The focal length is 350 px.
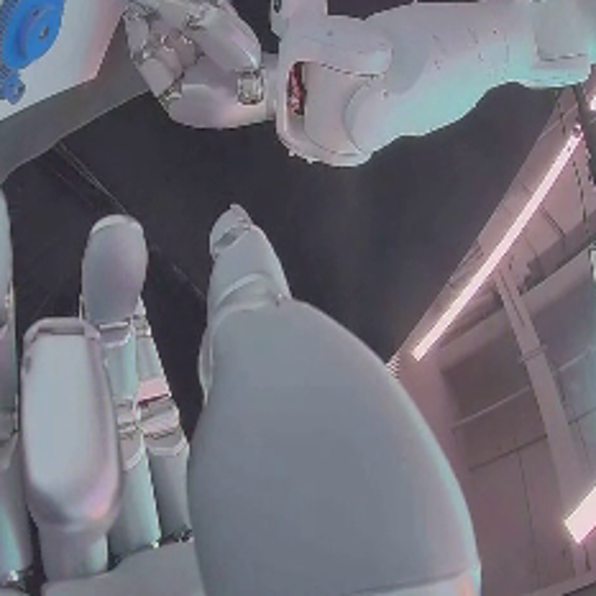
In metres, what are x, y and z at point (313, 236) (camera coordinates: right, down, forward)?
(0.052, -0.160, 1.132)

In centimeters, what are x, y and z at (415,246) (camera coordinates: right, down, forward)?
(43.1, -15.0, 124.1)

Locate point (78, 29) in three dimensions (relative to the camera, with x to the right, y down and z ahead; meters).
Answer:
(-0.183, -0.201, 0.232)

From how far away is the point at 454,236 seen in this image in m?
1.26

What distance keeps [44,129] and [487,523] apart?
10.106 ft

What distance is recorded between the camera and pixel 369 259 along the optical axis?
3.982 feet

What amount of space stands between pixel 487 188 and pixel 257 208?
0.88m

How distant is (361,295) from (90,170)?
94.5 cm

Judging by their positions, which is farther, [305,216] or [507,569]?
[507,569]

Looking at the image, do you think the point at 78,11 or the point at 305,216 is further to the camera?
the point at 305,216

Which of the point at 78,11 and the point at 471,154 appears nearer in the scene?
the point at 78,11

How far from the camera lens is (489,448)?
256.4 centimetres

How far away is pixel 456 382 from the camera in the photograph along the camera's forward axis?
287.9 centimetres

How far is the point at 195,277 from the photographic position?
0.95 m

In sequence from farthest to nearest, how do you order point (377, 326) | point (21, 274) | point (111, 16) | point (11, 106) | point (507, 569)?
1. point (507, 569)
2. point (377, 326)
3. point (21, 274)
4. point (111, 16)
5. point (11, 106)

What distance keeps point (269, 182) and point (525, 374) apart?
98.34 inches

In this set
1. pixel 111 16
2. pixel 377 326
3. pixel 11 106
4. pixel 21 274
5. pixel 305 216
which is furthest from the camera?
pixel 377 326

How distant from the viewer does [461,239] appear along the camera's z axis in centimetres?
127.2

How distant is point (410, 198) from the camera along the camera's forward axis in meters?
1.17

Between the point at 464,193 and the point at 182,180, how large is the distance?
38.55 inches

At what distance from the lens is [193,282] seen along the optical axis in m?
0.93

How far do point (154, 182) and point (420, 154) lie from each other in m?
0.85

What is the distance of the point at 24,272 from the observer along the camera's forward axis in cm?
59.1
